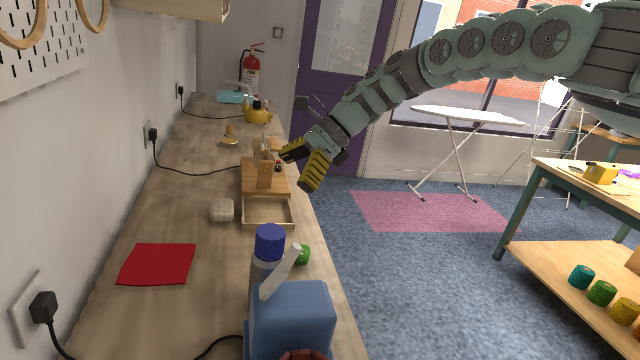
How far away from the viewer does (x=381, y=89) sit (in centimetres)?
57.1

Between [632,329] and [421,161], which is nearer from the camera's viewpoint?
[632,329]

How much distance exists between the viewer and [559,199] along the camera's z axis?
3.943 meters

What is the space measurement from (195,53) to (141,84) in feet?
5.718

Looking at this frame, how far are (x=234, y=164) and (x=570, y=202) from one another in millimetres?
4179

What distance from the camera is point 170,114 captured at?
1674 millimetres

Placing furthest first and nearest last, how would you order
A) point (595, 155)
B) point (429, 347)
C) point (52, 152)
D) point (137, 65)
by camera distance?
1. point (595, 155)
2. point (429, 347)
3. point (137, 65)
4. point (52, 152)

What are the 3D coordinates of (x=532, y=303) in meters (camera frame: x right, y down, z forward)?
(1.413, 0.821, 2.202)

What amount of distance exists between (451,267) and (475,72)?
2.235 metres

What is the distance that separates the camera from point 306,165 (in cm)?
58.1

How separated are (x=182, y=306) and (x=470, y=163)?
374.9 cm

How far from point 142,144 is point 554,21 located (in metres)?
1.188

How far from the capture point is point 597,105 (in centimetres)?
53.5

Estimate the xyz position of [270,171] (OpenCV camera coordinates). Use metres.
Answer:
(-0.169, -0.029, 1.131)

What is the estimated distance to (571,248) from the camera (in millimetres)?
2620

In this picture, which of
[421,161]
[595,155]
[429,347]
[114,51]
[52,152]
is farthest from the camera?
[595,155]

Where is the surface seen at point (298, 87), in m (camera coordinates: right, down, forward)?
(-0.196, -0.843, 3.020)

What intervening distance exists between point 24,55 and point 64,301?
1.486ft

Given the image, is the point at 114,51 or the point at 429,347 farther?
the point at 429,347

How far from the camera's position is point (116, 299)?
711mm

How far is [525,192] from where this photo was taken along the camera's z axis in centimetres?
233.9

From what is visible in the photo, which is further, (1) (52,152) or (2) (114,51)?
(2) (114,51)

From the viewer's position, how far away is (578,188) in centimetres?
199.2
